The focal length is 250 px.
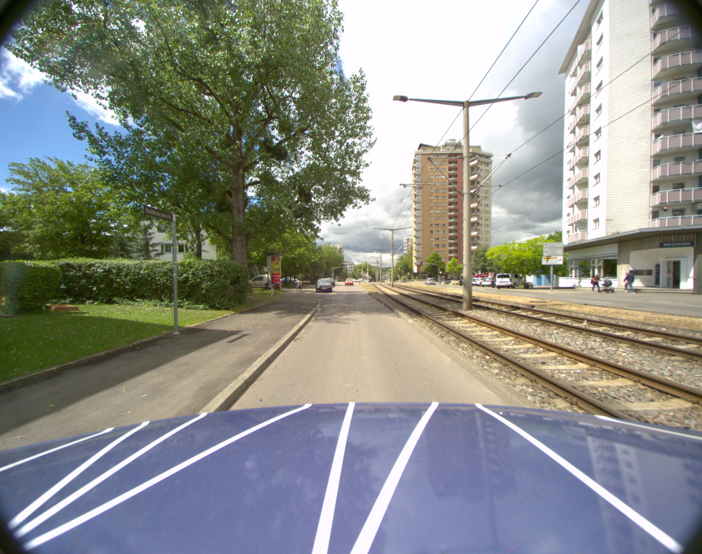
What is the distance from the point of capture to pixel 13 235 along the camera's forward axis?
20.8 m

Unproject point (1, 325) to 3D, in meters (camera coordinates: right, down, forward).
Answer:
(-8.59, 1.12, 6.03)

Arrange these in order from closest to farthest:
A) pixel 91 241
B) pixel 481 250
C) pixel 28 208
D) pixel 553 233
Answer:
1. pixel 28 208
2. pixel 91 241
3. pixel 481 250
4. pixel 553 233

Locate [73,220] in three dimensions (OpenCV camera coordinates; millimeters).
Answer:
(-25038, -5339, 22160)

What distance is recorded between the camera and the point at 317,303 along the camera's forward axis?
15.1m

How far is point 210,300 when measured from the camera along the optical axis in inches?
375

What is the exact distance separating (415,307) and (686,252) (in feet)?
72.2

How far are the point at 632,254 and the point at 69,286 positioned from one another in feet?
124

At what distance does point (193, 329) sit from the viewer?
283 inches

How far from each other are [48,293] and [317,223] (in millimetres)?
16342

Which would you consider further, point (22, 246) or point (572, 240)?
point (572, 240)

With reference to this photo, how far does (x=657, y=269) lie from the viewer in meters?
20.7

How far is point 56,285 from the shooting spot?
7.55 meters

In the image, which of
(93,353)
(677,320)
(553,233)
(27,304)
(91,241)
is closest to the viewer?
(93,353)

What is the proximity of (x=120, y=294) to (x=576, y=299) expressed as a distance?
26094 millimetres

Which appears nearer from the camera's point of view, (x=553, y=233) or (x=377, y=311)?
(x=377, y=311)

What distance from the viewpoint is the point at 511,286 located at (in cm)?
3070

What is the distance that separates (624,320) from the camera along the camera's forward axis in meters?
8.65

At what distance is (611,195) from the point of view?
28.4 meters

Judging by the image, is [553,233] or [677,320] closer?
[677,320]

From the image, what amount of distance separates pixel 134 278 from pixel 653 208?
45.5 meters

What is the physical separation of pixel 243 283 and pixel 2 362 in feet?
23.0

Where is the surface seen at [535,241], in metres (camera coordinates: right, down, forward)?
(22.02, -4.56, 29.62)
